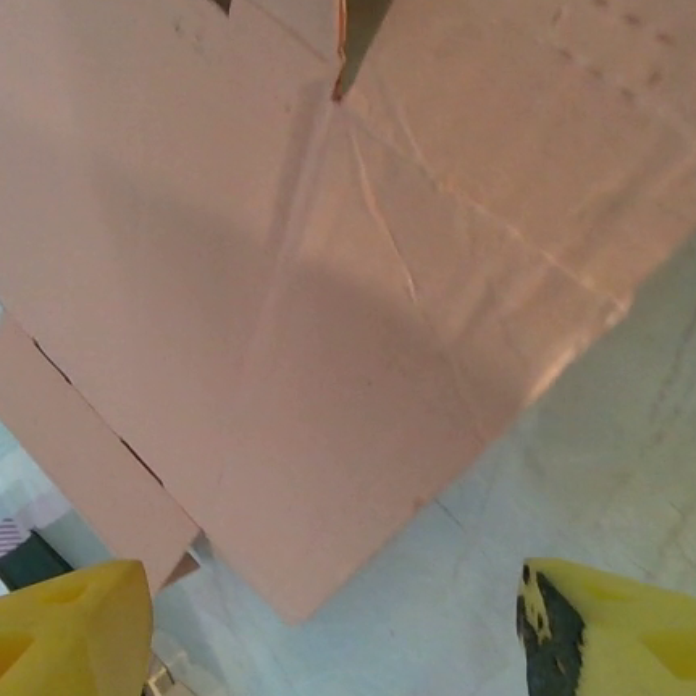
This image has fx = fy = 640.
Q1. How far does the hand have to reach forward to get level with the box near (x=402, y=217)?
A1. 1.2 centimeters

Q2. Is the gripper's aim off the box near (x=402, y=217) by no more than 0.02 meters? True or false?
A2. false

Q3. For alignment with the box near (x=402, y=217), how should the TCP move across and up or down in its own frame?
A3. right: 0.9 centimeters, up: 5.2 centimeters

